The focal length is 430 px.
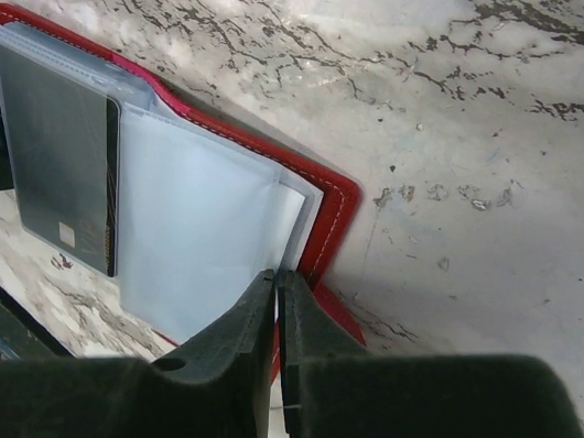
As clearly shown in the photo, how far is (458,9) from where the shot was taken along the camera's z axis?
94 millimetres

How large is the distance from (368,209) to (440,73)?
0.04 meters

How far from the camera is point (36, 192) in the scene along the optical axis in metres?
0.19

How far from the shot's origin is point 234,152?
134 millimetres

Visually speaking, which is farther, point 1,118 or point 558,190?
point 1,118

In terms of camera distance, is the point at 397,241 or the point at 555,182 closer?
the point at 555,182

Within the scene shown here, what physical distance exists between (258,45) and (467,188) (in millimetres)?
70

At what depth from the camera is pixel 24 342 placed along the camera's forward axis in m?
0.35

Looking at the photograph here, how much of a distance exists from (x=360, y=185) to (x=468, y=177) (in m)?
0.03

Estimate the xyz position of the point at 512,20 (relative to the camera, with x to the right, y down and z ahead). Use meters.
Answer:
(0.047, -0.042, 0.090)

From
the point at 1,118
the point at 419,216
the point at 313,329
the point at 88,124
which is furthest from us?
the point at 1,118

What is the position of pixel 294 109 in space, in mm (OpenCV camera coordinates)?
(1, -32, 126)

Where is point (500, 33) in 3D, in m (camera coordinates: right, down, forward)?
(0.045, -0.040, 0.092)

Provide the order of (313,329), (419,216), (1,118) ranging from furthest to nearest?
1. (1,118)
2. (419,216)
3. (313,329)

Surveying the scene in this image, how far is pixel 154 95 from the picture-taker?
146mm

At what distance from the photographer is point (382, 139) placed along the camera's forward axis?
11.6 centimetres

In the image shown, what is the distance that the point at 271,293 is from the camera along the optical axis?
0.398ft

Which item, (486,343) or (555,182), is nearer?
(555,182)

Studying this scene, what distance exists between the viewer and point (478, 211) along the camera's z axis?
11.2cm

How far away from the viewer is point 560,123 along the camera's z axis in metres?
0.09

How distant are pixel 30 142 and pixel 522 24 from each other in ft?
0.58

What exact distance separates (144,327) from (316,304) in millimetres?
152

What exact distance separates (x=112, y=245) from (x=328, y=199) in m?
0.10
